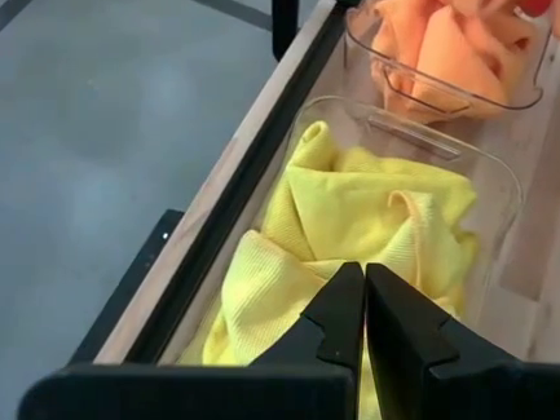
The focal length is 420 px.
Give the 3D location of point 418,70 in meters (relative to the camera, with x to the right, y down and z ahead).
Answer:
(0.125, -0.127, 0.368)

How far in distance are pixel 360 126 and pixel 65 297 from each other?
1.109 m

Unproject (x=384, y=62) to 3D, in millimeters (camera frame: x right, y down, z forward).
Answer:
(99, -140, 388)

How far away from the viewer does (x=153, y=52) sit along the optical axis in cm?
154.6

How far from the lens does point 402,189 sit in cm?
27.5

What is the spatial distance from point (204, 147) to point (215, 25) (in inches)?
20.54

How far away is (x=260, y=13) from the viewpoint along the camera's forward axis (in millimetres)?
1605

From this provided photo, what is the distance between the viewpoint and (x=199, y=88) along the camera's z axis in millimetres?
1477

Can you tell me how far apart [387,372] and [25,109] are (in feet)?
5.505

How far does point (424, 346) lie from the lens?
0.062m

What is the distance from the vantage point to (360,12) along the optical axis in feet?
1.485

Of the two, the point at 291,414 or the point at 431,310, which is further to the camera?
the point at 431,310

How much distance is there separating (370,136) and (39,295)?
1.165m

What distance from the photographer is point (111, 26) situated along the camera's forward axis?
159.9cm

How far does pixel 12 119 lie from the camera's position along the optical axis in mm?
1464

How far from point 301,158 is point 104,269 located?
1.109 meters

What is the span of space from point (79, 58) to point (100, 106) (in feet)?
0.746

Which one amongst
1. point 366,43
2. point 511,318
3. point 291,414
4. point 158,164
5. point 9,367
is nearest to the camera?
point 291,414

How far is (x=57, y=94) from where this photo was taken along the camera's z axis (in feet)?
4.896

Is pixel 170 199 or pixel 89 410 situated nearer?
pixel 89 410

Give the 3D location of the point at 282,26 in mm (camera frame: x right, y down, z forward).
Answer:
(4, -224, 514)

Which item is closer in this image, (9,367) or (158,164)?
(9,367)

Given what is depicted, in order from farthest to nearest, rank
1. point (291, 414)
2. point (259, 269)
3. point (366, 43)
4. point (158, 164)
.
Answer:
point (158, 164), point (366, 43), point (259, 269), point (291, 414)
